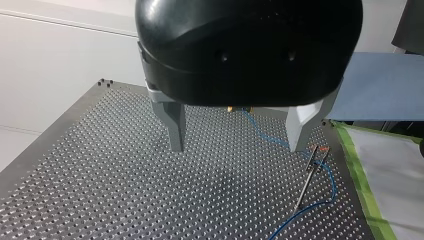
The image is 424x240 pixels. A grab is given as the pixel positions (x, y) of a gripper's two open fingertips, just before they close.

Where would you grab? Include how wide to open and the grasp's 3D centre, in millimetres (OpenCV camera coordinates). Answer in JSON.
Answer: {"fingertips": [[301, 163], [329, 166]], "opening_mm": 61, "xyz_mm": [205, 73, 625]}

